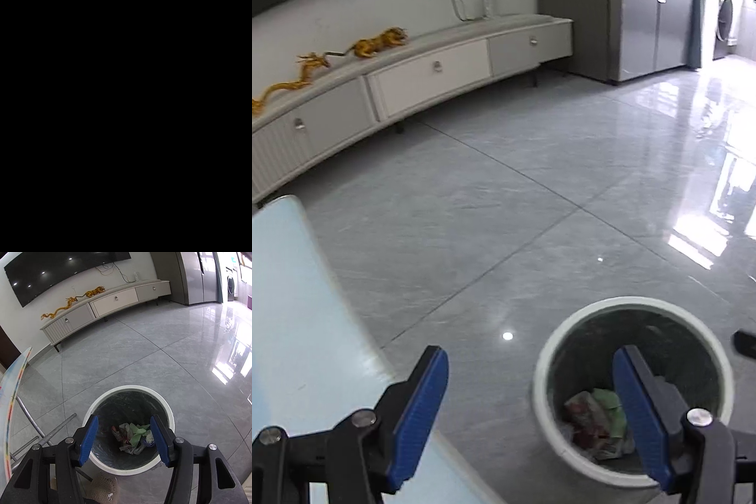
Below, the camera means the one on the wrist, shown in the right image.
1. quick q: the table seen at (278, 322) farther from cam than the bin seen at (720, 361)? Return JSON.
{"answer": false}
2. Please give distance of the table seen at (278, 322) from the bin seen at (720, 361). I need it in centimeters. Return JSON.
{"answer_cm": 47.7}
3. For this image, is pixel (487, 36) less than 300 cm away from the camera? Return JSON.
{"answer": true}
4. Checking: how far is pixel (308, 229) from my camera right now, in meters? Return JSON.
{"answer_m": 0.301}
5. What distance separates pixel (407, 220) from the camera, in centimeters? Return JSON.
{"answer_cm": 102.7}
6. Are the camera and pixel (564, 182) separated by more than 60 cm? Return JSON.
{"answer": true}
